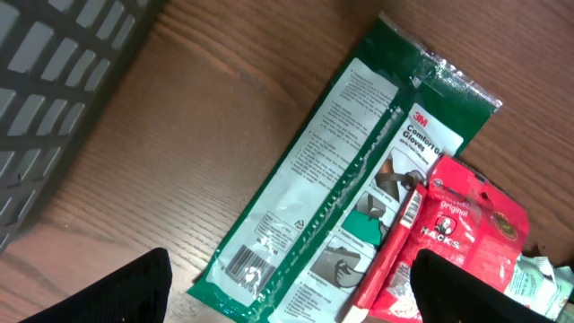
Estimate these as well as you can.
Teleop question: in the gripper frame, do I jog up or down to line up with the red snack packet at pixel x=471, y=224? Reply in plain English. In the gripper's frame, pointing straight at the red snack packet at pixel x=471, y=224 requires the gripper to move down.
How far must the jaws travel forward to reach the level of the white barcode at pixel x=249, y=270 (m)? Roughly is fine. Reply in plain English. Ignoring sideways offset, the white barcode at pixel x=249, y=270 is ahead of the fingertips along the gripper's axis by 0.12 m.
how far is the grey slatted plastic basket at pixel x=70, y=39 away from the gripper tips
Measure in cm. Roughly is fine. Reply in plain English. Straight-line range from the fingertips to the grey slatted plastic basket at pixel x=70, y=39: 17 cm.
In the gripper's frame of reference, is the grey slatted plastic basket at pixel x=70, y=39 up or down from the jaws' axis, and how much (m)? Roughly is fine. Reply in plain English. The up/down move of the end effector in its own frame that lines it up with the grey slatted plastic basket at pixel x=70, y=39 is 0.06 m up.
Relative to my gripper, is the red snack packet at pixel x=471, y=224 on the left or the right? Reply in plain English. To center on the red snack packet at pixel x=471, y=224, the arm must translate right.
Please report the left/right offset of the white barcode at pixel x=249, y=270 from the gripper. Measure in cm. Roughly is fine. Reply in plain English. Laterally, the white barcode at pixel x=249, y=270 lies away from the gripper tips by 3 cm left.
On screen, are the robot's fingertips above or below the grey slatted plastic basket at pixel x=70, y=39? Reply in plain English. In the image, the robot's fingertips are below the grey slatted plastic basket at pixel x=70, y=39.
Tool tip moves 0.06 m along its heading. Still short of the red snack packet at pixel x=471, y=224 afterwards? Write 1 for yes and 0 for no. 1
